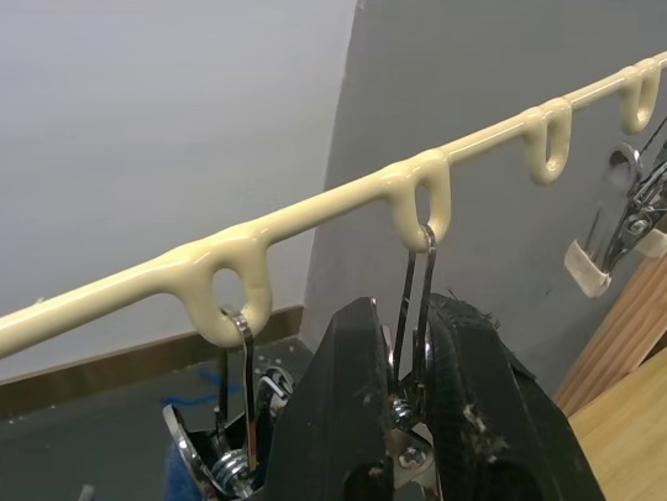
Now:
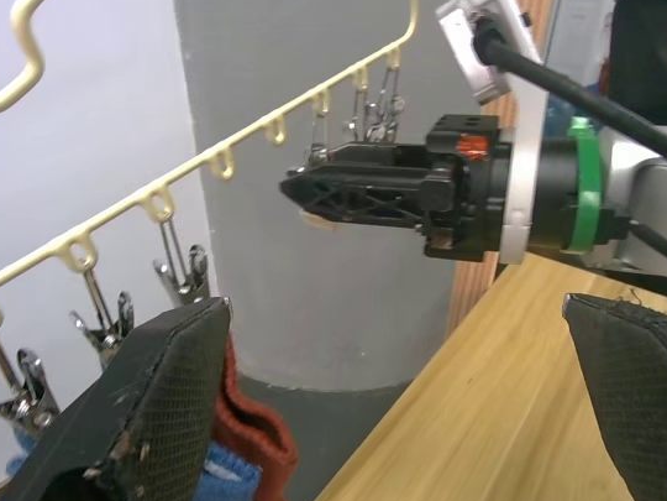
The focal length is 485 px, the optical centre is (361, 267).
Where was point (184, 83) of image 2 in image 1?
[348, 32]
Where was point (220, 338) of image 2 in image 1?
on the gripper
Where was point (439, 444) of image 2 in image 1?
out of view
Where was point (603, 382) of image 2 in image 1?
on the gripper
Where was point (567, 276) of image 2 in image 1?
out of view
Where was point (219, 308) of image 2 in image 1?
on the gripper
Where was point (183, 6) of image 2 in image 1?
out of view
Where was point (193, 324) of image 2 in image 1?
on the gripper
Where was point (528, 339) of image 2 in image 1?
out of view
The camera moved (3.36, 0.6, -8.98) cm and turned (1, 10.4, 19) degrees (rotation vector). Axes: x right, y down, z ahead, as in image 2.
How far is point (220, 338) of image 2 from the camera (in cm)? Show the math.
Match in image 1: it moves with the camera, so can't triangulate
Depth by eye ≈ 9.8 cm
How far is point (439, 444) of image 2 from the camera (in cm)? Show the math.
Match in image 1: out of view, so can't triangulate
Depth by eye ≈ 36.8 cm
